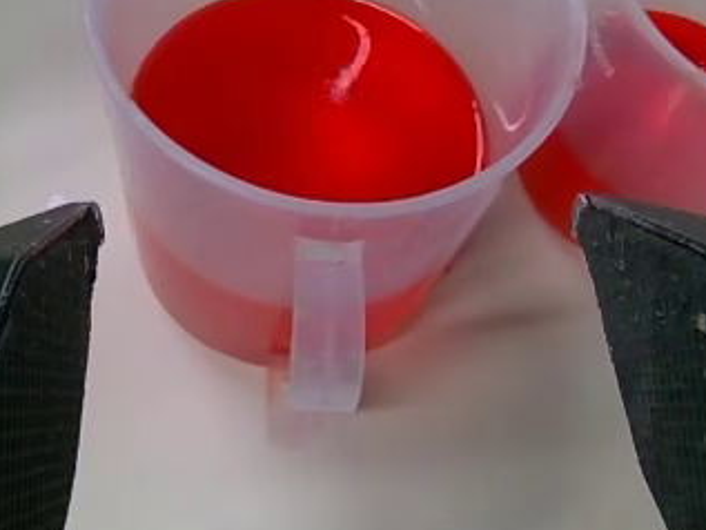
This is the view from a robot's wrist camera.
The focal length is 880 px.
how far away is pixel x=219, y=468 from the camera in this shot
220 mm
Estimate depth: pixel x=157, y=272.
213 mm
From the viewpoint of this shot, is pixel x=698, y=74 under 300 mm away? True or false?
True
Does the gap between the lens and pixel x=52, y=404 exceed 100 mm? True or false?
False
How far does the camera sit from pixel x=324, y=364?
149 mm
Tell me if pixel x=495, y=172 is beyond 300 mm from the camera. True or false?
False
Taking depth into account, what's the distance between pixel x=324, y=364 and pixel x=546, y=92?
72 mm
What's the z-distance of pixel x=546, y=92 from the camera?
175 mm
